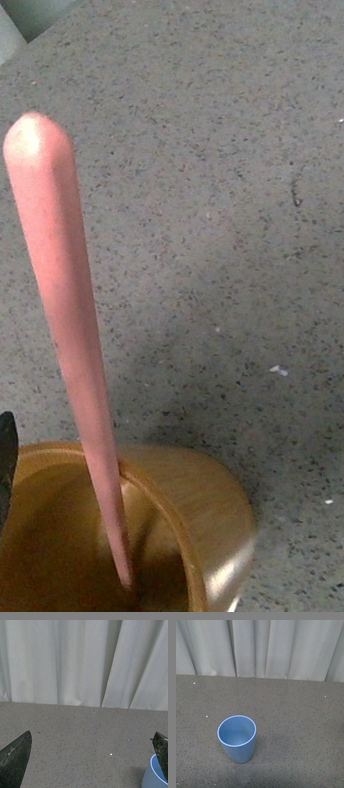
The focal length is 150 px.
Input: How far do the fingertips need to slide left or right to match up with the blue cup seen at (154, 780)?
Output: 0.141 m right
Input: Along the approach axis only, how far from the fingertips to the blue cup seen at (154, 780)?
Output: around 0.098 m
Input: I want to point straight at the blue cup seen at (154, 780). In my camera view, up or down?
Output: down
